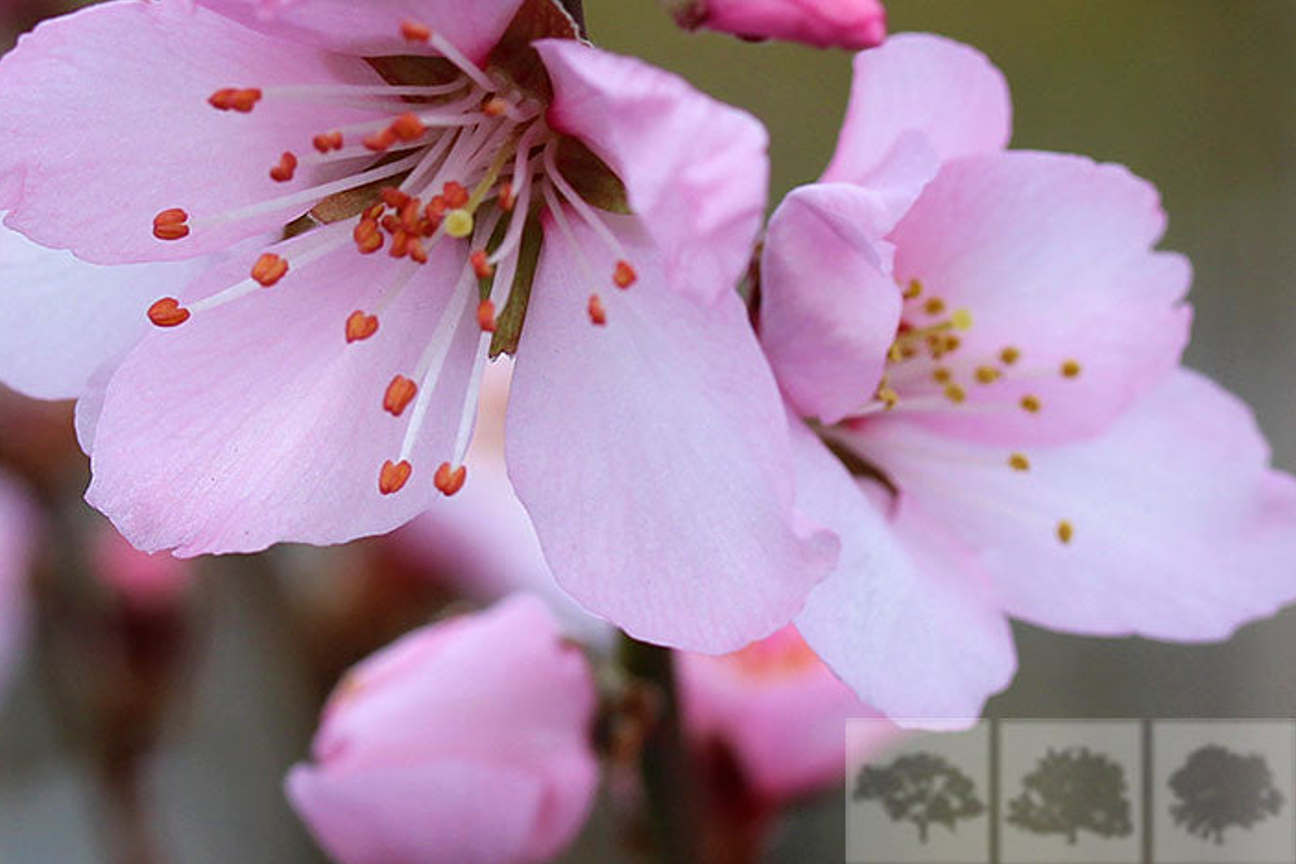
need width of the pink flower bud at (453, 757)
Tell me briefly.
Approximately 12 millimeters.

